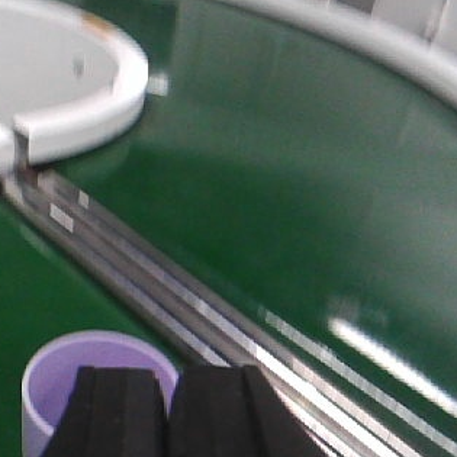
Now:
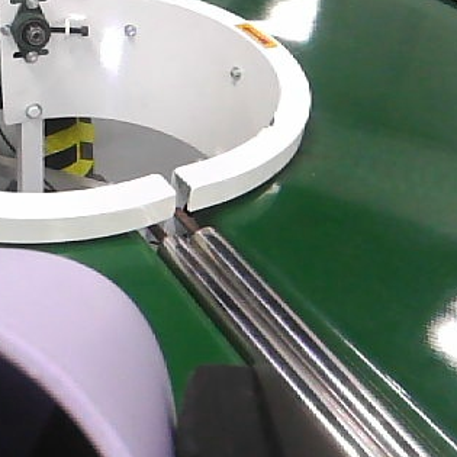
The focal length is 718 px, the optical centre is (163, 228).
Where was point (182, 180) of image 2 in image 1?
[20, 132]
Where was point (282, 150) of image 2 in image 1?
[122, 111]
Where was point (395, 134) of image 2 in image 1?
[232, 109]
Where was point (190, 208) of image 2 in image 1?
[31, 161]
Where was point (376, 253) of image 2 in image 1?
[217, 194]
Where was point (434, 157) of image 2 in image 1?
[269, 126]
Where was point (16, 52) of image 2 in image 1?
out of view
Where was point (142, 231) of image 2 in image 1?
out of view
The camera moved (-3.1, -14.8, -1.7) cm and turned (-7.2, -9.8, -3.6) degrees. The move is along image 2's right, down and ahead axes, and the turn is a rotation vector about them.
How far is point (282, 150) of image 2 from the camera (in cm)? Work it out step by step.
In image 1: (122, 111)
Lens distortion: small
Without the rotation = (122, 111) rotated by (7.2, 9.8, 3.6) degrees = (257, 16)
Parallax in y = 16 - 150 = -134 px
Pixels from centre = 16 - 228 = -212 px
Depth = (focal length * move down - pixels from centre * move ahead) / parallax = (718 * (-14.8) - (-212) * (-1.7)) / (-134) = (-10626.4 - 360.4) / (-134) = -10986.8 / (-134) = 82.0 cm
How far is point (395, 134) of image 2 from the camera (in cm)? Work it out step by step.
In image 1: (232, 109)
Lens distortion: small
Without the rotation = (232, 109) rotated by (7.2, 9.8, 3.6) degrees = (374, 17)
Parallax in y = 17 - 134 = -117 px
Pixels from centre = 17 - 228 = -211 px
Depth = (focal length * move down - pixels from centre * move ahead) / parallax = (718 * (-14.8) - (-211) * (-1.7)) / (-117) = (-10626.4 - 358.7) / (-117) = -10985.1 / (-117) = 93.9 cm
